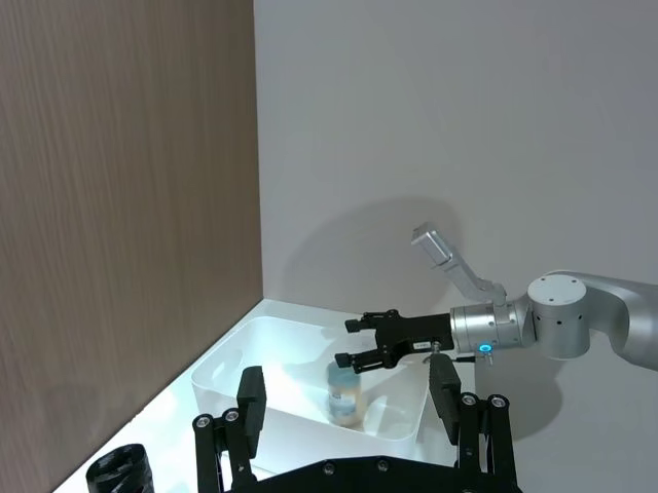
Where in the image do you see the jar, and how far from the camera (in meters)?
(343, 389), 0.579 meters

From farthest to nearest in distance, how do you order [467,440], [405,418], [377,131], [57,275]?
1. [377,131]
2. [405,418]
3. [57,275]
4. [467,440]

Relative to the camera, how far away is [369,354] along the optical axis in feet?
1.667

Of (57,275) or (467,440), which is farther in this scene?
(57,275)

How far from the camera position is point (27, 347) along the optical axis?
1.451 ft

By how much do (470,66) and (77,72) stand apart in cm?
59.4

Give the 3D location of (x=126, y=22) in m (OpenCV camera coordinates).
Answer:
(-0.262, -0.281, 0.516)

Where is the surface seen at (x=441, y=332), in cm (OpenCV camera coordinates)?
(13.5, 11.1, 49.0)

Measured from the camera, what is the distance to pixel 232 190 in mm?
811

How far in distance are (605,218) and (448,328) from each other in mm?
427

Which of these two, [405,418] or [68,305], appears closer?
[68,305]

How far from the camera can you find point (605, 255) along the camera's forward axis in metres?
0.725

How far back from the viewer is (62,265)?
472 millimetres

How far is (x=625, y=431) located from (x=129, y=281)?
3.109ft

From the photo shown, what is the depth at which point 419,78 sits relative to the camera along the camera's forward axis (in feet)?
2.396

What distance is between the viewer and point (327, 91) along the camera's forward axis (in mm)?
789

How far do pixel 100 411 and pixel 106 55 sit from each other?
0.468m

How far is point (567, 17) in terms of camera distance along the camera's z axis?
0.636 m
